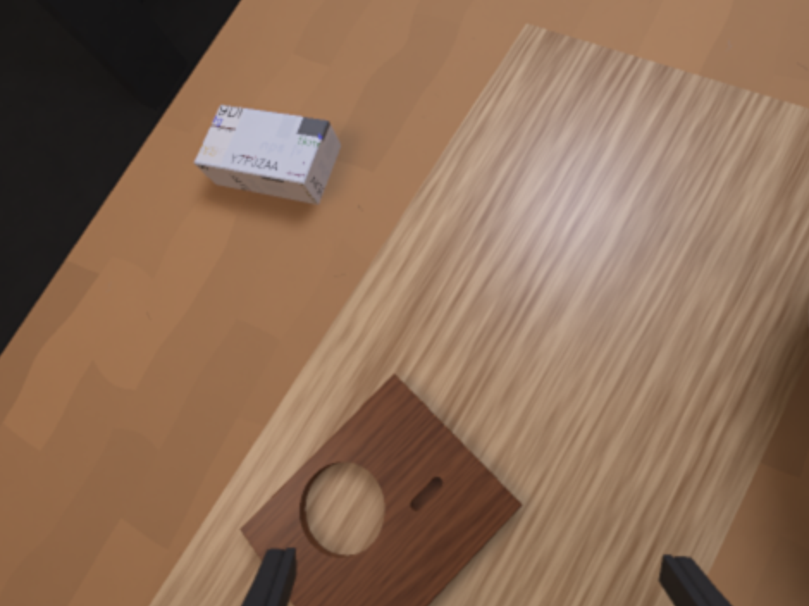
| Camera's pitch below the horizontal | 69° |
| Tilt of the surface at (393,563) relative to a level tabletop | 0° |
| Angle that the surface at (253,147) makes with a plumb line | 90° |
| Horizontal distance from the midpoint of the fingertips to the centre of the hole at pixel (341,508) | 7.0 cm |
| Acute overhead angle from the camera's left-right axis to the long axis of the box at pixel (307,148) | 18° |
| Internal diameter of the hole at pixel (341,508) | 4.3 cm |
